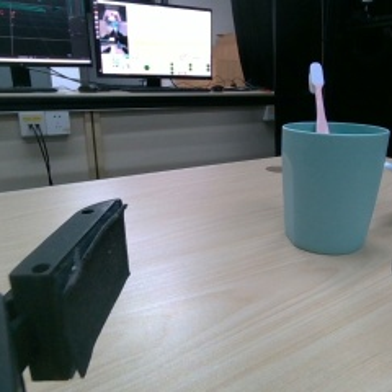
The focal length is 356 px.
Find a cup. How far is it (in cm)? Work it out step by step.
Location: (330, 186)
Edges: (283, 188), (378, 188)
Span in pixels = 378 - 283 = 95 px
Physical span ≈ 7.5 cm
Depth = focal length · physical span / span in pixels = 356 · 7.5 / 95 = 28.1 cm
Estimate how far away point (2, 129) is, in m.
1.245
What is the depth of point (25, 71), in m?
1.611
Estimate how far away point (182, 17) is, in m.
1.752
